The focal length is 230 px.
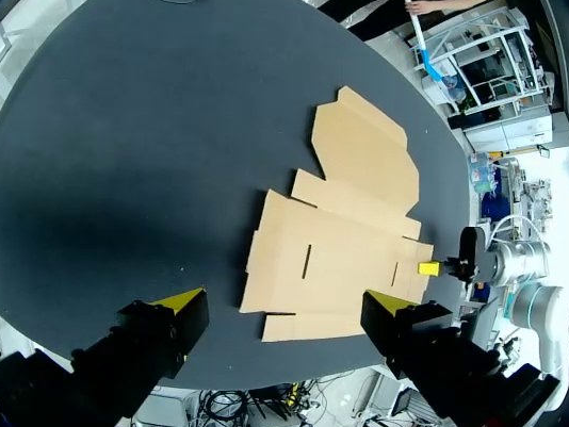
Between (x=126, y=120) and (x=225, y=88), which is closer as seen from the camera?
(x=126, y=120)

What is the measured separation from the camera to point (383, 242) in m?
0.345

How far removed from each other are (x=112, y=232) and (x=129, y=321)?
0.536 feet

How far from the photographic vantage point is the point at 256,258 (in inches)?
9.57

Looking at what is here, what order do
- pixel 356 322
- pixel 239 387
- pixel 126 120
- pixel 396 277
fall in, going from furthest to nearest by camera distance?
pixel 396 277 → pixel 356 322 → pixel 239 387 → pixel 126 120

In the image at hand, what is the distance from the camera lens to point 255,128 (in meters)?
0.256

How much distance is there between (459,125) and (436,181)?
3.172m

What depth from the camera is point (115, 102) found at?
176mm

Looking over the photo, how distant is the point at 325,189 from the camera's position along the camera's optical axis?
0.294 meters

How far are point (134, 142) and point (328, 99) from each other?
27.8 centimetres

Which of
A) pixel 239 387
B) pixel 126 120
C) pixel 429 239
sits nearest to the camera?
pixel 126 120

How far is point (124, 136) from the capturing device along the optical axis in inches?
7.25

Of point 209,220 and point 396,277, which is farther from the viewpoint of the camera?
point 396,277

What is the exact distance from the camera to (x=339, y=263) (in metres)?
0.299

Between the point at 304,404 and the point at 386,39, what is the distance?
3522mm

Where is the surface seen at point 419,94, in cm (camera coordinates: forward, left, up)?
(48.5, -37.9, 33.7)

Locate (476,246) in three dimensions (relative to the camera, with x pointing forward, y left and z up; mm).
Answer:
(315, -373, -65)

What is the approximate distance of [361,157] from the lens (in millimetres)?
334

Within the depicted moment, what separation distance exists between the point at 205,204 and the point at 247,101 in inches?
5.43

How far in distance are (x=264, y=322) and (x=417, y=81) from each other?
2.983 m

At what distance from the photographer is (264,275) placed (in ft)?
0.813

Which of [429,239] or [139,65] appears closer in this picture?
[139,65]

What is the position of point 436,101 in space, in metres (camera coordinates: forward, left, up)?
(2.183, -1.985, 1.468)
